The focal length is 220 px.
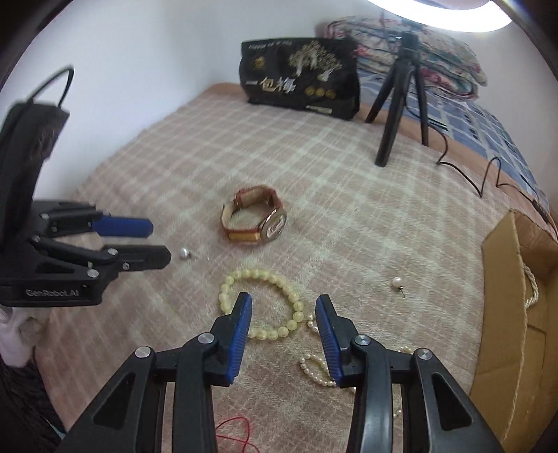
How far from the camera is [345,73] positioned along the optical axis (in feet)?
0.831

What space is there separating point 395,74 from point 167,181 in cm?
35.3

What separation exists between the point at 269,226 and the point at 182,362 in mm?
134

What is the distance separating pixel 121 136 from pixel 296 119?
1.277 ft

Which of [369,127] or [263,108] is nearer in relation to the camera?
[369,127]

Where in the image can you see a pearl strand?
(530, 286)

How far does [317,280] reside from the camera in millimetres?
163

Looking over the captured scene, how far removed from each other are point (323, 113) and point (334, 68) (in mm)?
90

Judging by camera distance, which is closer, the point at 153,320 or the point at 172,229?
the point at 153,320

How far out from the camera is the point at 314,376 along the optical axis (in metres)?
0.121

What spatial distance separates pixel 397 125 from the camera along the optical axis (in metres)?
0.221

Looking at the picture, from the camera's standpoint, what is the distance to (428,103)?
0.468 metres

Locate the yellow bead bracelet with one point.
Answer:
(276, 279)

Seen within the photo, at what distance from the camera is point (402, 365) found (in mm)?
62

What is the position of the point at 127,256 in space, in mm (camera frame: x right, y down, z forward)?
(-98, 9, 111)

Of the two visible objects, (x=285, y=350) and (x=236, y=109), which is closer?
(x=285, y=350)

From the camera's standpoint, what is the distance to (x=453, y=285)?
146 millimetres

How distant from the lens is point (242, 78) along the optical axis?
340mm

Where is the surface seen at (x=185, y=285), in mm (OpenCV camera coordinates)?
(-82, 37, 168)
